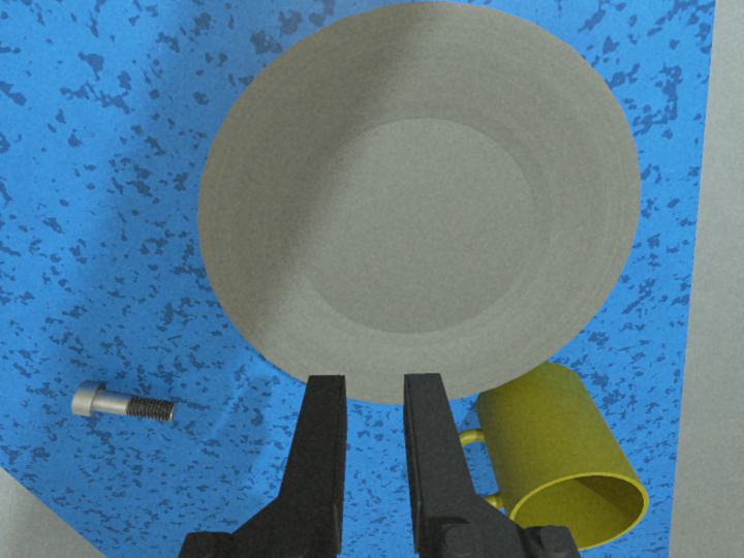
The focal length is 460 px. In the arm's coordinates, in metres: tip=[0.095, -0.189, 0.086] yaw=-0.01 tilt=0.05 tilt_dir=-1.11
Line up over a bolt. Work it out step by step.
Bolt: pixel (119, 403)
Going straight down, the gripper lands at: (364, 173)
Offset right in the picture: about -0.183 m
Offset up in the picture: about -0.164 m
Picture right, in the arm's axes = (cos(yaw), sin(yaw)) = (cos(-0.01), sin(-0.01)) = (1.000, -0.010)
Picture up, in the arm's axes = (-sin(yaw), cos(yaw)) = (0.010, 1.000)
Move = offset right * picture right + offset up * picture up = -0.183 * (1.000, -0.010) + (-0.164) * (0.010, 1.000) = (-0.185, -0.162) m
Target = tip + move = (0.095, -0.189) + (-0.185, -0.162) = (-0.090, -0.351) m
Distance to move = sqrt((-0.185)^2 + (-0.162)^2) = 0.246 m
Lined up before moving (within 0.02 m)? 0.246 >= 0.02, so no
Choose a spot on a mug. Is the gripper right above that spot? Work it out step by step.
Mug: pixel (556, 445)
Going straight down, the gripper lands at: (364, 173)
Offset right in the picture: about 0.115 m
Offset up in the picture: about -0.154 m
Picture right, in the arm's axes = (cos(yaw), sin(yaw)) = (cos(-0.01), sin(-0.01)) = (1.000, -0.010)
Picture up, in the arm's axes = (-sin(yaw), cos(yaw)) = (0.010, 1.000)
Move = offset right * picture right + offset up * picture up = 0.115 * (1.000, -0.010) + (-0.154) * (0.010, 1.000) = (0.113, -0.155) m
Target = tip + move = (0.095, -0.189) + (0.113, -0.155) = (0.208, -0.344) m
Distance to move = sqrt(0.113^2 + (-0.155)^2) = 0.192 m
Lined up (within 0.02 m)? 0.192 >= 0.02, so no
